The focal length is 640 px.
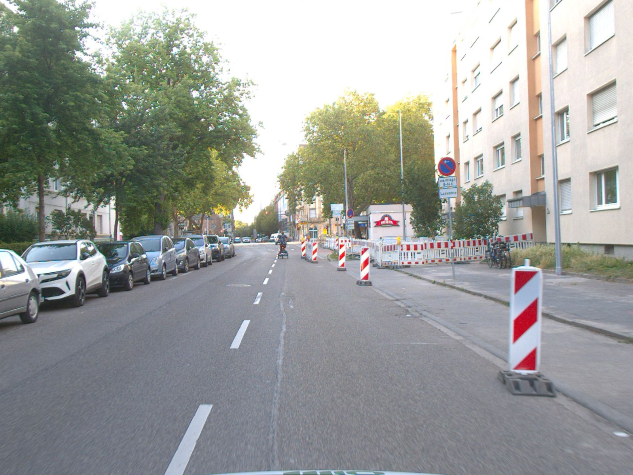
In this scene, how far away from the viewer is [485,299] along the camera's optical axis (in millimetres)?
14842

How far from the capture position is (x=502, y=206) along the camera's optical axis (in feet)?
114

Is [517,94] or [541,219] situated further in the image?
[517,94]

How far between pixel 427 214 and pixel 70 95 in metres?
26.7

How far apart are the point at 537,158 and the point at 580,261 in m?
10.9

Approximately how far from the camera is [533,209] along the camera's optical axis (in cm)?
3087

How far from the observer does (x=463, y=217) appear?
110 ft

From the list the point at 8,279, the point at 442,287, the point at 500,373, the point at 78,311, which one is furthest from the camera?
the point at 442,287

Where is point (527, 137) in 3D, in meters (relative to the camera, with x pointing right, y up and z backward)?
(10.26, 4.60, -31.31)

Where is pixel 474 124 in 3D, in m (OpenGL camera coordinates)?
(10.52, 7.14, -42.80)

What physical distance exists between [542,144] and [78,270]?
75.3ft

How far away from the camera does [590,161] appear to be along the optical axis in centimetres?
2393

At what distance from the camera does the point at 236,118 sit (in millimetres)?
47693

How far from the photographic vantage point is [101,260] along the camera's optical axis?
1695cm

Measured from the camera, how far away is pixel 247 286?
19.5 m

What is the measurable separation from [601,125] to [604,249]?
16.1 ft

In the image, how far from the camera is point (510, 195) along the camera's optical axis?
113ft

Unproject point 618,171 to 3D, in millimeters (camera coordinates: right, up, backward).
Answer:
(10318, 2148, -22099)

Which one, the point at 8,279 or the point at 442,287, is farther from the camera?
the point at 442,287

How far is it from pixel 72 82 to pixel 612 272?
18.0 meters

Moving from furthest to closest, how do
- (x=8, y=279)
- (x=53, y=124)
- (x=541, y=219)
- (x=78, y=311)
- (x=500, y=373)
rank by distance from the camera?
(x=541, y=219) → (x=53, y=124) → (x=78, y=311) → (x=8, y=279) → (x=500, y=373)

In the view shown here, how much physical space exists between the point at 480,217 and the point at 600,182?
9.35 metres

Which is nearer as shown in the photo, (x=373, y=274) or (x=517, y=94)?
(x=373, y=274)
